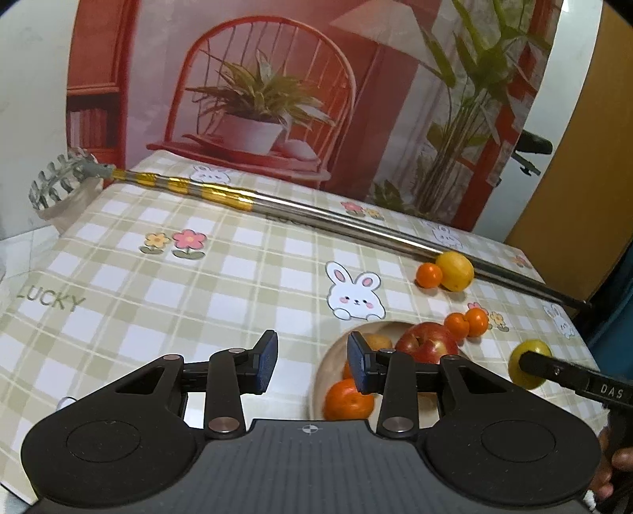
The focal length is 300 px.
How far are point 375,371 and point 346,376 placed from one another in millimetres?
157

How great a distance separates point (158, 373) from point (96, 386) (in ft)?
0.54

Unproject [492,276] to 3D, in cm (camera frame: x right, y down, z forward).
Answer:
(36.4, 2.0, 49.3)

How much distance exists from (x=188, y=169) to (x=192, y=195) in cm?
12.3

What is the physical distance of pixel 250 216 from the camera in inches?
17.25

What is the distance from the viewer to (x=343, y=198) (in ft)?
1.95

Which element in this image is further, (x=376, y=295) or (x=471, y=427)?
(x=376, y=295)

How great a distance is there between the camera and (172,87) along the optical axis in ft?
1.89

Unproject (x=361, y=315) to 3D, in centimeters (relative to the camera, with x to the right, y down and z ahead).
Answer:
(6.4, 5.9, 34.2)

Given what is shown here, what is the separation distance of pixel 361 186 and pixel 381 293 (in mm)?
515

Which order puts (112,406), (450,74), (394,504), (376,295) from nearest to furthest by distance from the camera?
(394,504) → (112,406) → (376,295) → (450,74)

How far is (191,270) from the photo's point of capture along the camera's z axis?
1.046 feet

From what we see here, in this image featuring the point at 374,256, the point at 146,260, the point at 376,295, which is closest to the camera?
the point at 146,260

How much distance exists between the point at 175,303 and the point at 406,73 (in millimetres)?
729

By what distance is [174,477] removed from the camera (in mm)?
44

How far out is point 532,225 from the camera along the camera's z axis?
679mm

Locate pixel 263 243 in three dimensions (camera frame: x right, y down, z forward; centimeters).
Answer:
(-5.9, -3.0, 39.4)

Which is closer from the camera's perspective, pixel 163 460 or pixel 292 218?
pixel 163 460

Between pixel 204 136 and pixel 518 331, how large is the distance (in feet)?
2.71

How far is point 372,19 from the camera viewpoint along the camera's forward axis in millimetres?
503

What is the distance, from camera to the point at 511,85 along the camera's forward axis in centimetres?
58.6

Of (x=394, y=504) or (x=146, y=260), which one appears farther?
(x=146, y=260)

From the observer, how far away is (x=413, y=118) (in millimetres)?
684
